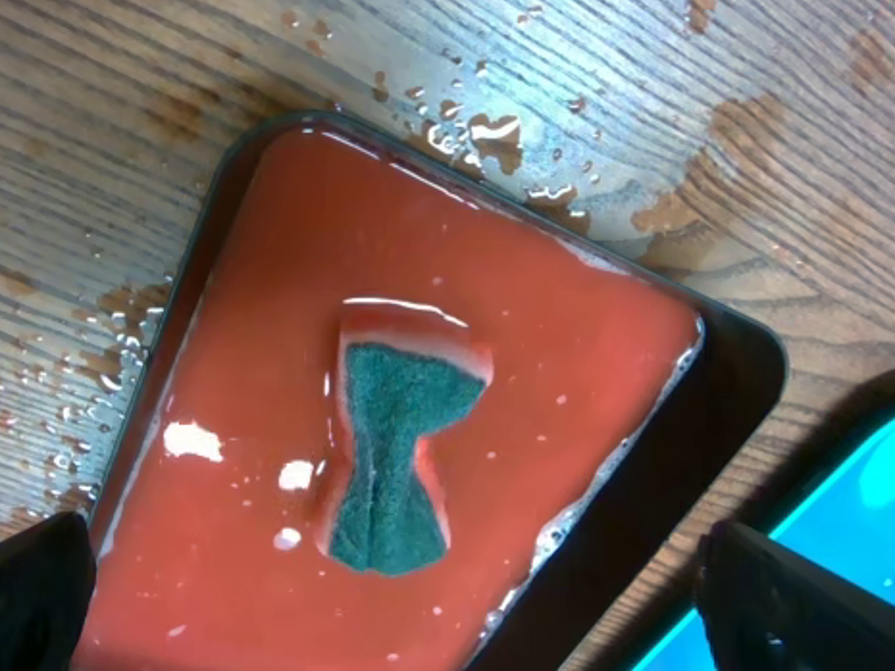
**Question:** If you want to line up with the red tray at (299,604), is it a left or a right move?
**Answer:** I'm going with left.

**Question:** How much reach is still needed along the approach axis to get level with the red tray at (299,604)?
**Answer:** The red tray at (299,604): 0.115m.

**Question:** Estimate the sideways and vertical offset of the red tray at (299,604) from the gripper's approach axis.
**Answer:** The gripper should go 0.041m left and 0.150m down.

